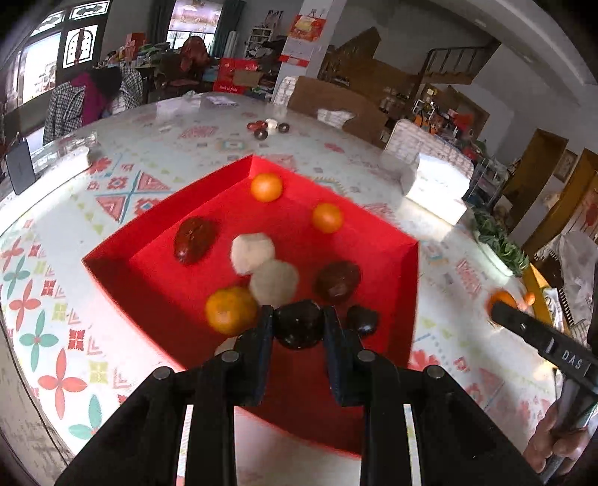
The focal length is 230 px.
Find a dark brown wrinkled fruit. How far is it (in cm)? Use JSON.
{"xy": [337, 280], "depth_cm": 18.1}
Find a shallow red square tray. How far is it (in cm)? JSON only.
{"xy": [123, 257], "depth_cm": 15.2}
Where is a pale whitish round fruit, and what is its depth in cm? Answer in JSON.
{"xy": [273, 282], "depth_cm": 15.4}
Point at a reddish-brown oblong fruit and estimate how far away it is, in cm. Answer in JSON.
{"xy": [194, 238], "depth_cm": 17.0}
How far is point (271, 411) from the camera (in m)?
0.121
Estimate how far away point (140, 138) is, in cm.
31.2
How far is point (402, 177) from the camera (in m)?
0.460
